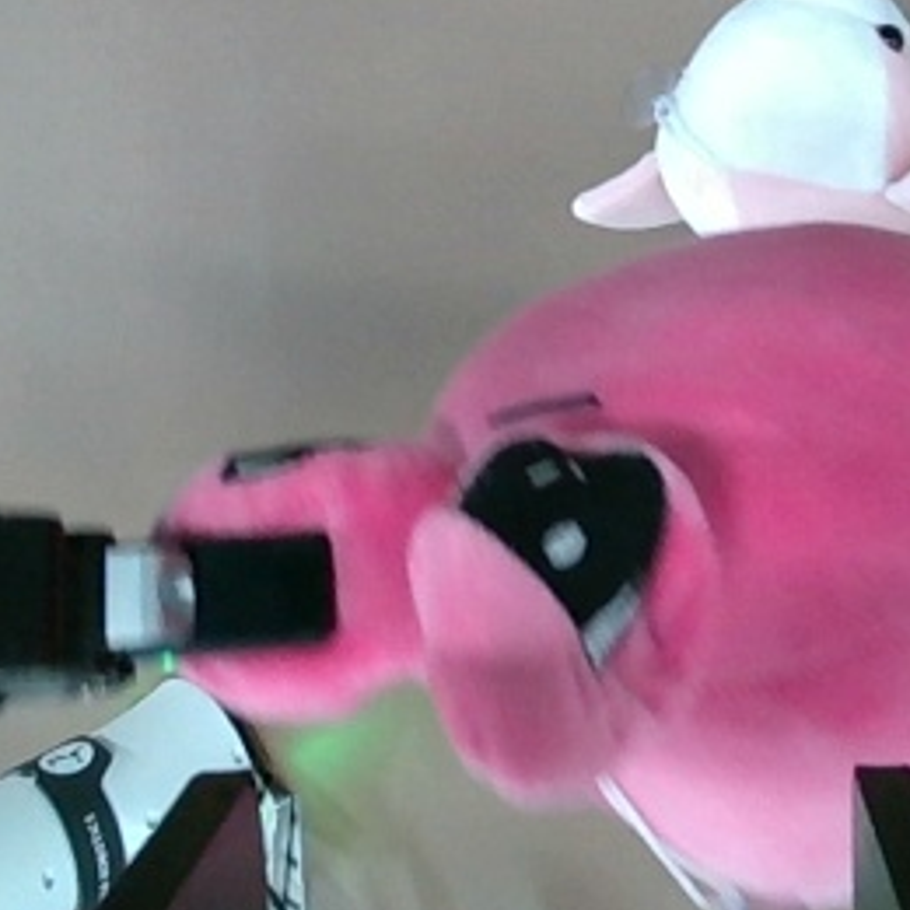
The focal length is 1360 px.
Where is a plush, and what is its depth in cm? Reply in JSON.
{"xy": [764, 512], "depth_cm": 27.0}
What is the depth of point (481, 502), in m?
0.26
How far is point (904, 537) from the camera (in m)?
0.27
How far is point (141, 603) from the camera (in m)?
0.30
